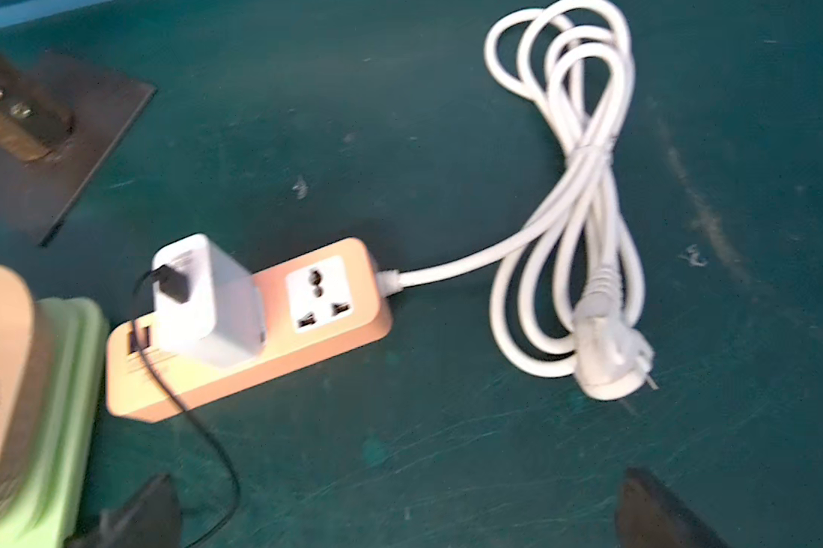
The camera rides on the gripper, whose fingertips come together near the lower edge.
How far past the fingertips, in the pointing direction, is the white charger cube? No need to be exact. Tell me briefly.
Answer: 5 inches forward.
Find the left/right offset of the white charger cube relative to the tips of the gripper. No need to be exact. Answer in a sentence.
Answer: It comes to 3 inches to the left.
